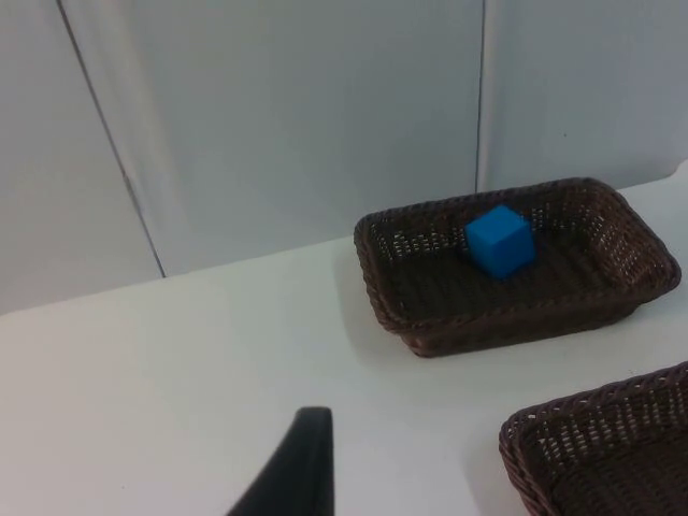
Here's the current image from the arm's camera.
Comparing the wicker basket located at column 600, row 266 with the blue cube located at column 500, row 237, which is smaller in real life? The blue cube
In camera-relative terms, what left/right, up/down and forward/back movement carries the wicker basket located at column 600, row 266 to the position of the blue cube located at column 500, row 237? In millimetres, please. Left by 113 millimetres; up by 30 millimetres; back by 29 millimetres
